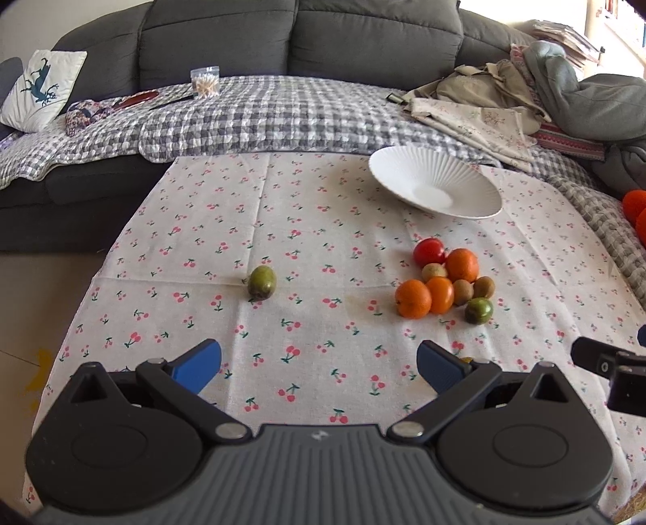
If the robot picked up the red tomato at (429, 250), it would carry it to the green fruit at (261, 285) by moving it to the left in the frame.
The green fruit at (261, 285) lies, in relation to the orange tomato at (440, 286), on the left side of it in the image.
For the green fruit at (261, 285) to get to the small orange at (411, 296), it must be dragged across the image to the right.
